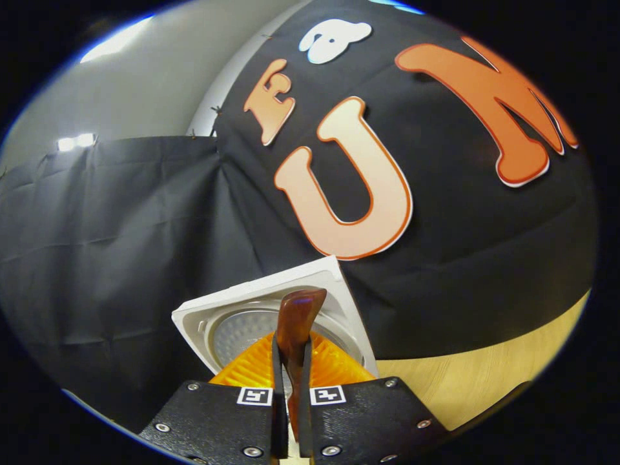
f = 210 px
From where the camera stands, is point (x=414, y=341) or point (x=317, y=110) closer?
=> point (x=414, y=341)
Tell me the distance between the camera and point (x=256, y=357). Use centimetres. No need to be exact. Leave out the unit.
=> 10
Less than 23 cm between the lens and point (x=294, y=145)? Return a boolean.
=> False
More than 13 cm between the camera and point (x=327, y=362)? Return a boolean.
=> False
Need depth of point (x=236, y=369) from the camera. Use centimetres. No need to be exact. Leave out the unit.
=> 8
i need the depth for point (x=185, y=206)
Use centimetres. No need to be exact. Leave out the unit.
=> 70
